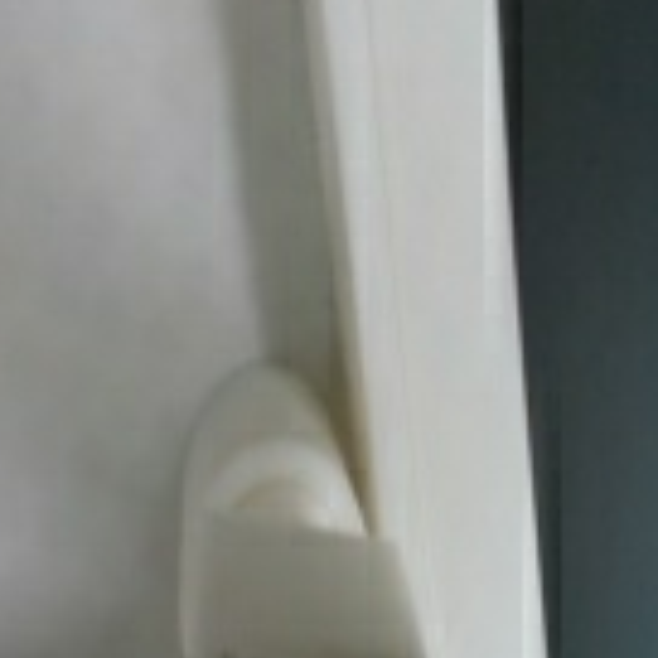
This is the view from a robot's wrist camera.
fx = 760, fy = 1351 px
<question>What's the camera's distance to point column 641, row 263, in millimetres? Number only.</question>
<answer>166</answer>
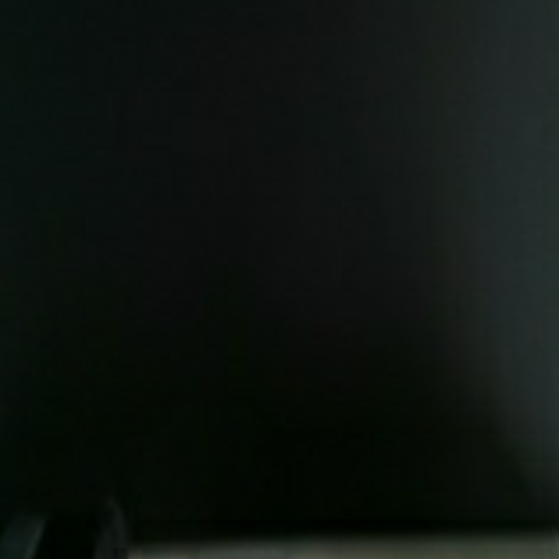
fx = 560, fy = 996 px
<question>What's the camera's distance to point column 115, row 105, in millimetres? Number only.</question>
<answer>152</answer>
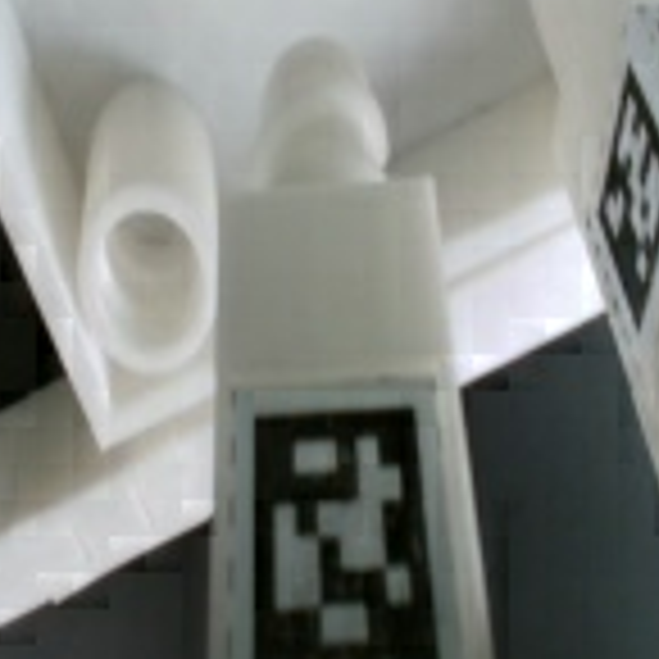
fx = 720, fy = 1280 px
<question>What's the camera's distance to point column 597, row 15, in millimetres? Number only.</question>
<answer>153</answer>
